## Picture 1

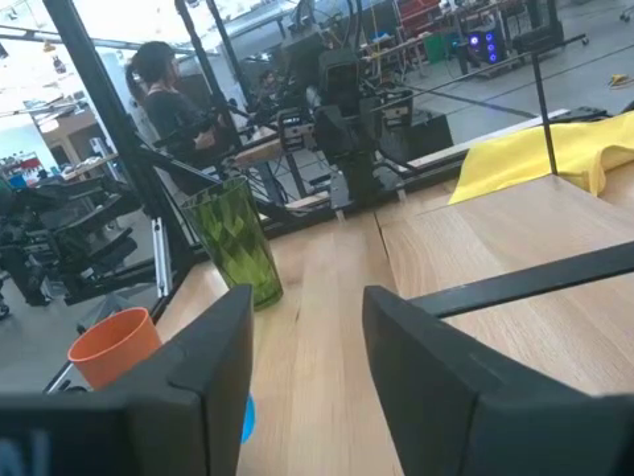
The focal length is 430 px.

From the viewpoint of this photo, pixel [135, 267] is 855 mm away.
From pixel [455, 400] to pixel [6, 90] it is 5425 mm.
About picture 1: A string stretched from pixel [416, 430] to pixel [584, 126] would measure 697 mm.
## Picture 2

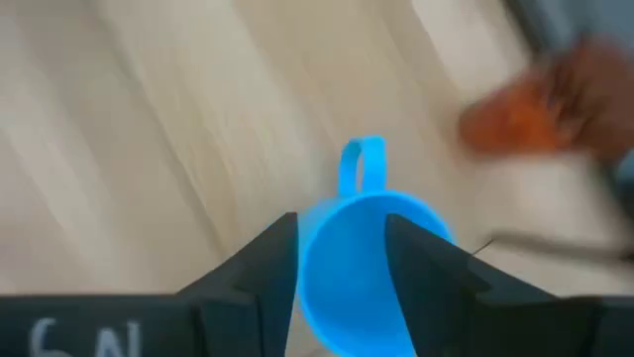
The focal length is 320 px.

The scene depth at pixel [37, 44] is 258 mm.
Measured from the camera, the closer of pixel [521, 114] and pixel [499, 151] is pixel [521, 114].
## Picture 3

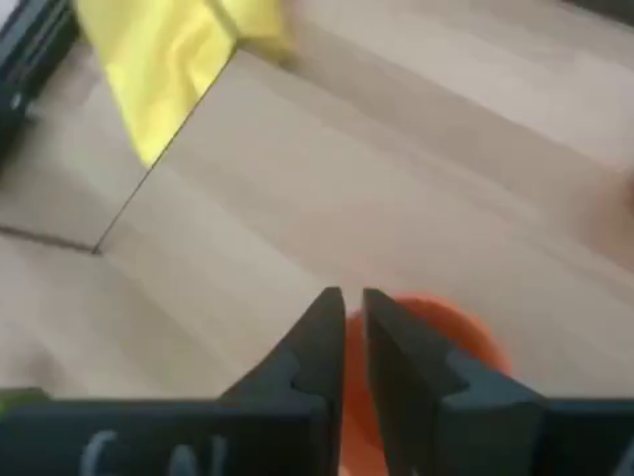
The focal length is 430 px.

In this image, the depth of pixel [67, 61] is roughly 445 mm.
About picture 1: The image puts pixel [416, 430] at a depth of 77 mm.
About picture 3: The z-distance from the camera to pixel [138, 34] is 395 mm.
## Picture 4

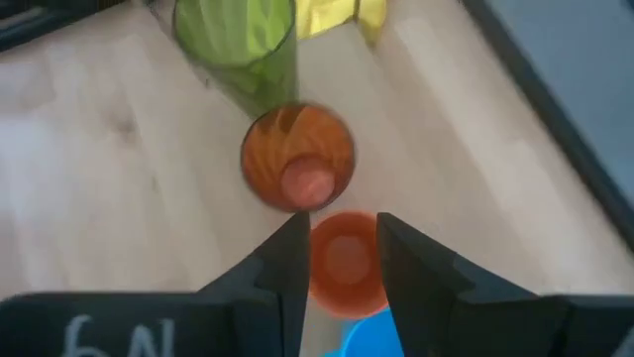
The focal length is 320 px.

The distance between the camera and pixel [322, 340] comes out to 345 mm.
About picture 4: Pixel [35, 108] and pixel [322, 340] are 499 mm apart.
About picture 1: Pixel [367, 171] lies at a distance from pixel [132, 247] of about 511 mm.
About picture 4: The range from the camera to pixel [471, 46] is 427 mm.
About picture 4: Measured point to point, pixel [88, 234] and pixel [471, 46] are 553 mm apart.
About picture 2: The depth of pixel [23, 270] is 244 mm.
